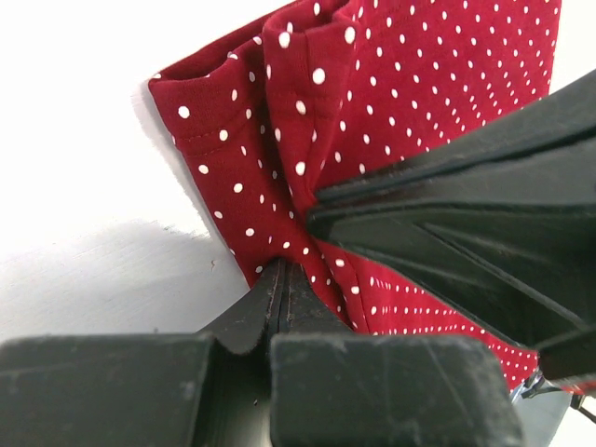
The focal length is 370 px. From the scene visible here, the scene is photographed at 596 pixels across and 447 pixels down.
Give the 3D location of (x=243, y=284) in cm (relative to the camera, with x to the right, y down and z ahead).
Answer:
(-2.2, 2.1, 13.8)

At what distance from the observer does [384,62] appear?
0.148 meters

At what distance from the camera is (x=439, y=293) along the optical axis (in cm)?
11.4

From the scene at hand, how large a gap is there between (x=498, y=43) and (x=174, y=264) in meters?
0.198

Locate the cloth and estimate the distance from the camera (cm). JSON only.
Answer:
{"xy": [279, 121], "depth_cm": 11.0}

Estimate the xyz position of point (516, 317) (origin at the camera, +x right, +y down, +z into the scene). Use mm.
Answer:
(65, 27, 109)

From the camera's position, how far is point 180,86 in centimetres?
9.7

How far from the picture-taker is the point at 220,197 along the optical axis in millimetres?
117

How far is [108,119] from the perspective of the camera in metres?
0.095

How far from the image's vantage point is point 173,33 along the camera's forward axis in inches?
3.96

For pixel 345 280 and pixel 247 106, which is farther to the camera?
pixel 345 280

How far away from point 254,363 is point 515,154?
70mm

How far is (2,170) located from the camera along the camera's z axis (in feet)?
0.271

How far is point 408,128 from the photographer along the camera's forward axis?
0.536 ft

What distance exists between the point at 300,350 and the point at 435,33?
0.566 ft

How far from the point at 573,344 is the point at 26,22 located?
15.4 cm

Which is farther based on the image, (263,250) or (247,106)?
(263,250)

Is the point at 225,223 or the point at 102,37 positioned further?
the point at 225,223
